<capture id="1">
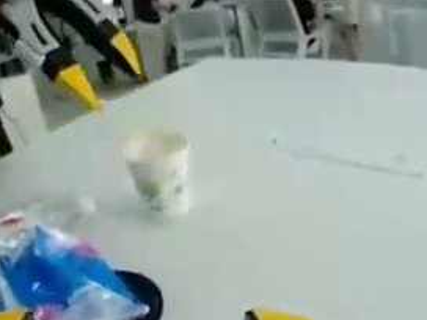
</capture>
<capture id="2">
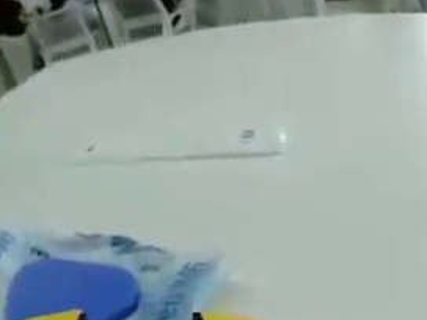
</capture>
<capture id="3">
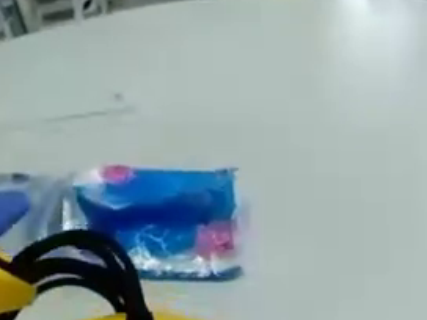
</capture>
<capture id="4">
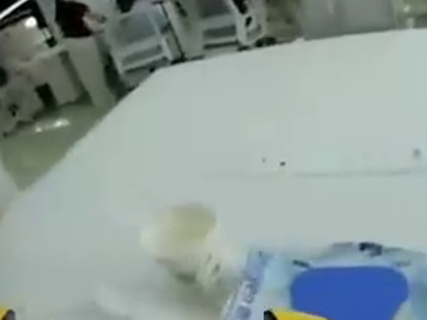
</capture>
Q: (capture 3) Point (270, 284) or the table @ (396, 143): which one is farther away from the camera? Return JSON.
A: {"result": "table @ (396, 143)"}
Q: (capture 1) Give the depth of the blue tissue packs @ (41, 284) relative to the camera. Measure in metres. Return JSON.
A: {"result_m": 0.224}
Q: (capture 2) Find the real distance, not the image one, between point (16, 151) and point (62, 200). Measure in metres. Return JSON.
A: {"result_m": 0.205}
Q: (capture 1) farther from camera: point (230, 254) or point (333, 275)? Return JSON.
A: {"result": "point (230, 254)"}
